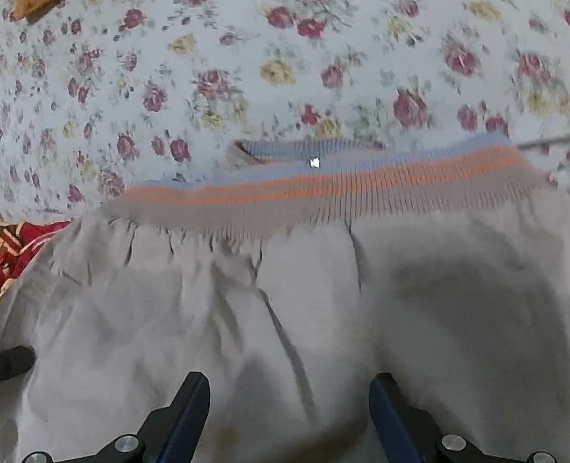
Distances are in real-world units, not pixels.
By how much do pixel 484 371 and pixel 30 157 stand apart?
1.722 feet

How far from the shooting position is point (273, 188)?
22.5 centimetres

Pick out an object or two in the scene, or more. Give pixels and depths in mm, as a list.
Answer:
- ribbed waistband (323, 182): 216 mm

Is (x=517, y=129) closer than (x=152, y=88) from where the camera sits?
Yes

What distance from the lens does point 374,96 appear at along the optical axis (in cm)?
22.4

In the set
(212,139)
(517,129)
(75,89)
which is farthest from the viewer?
(75,89)

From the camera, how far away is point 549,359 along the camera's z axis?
9.0cm

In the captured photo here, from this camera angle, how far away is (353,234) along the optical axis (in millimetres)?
180

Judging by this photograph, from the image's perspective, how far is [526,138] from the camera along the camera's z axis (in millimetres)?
194

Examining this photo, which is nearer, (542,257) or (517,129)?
(542,257)

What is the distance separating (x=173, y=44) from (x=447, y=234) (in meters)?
0.280

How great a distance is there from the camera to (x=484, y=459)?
0.057 m

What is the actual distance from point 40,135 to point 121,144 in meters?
0.172

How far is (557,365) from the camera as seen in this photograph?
86 mm

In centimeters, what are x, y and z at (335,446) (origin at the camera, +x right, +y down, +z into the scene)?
(1.9, 7.7, 10.1)

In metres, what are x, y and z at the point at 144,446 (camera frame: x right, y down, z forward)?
(-0.038, 0.055, 0.068)

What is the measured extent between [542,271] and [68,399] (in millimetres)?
240

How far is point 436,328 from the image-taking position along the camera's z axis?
4.71 inches
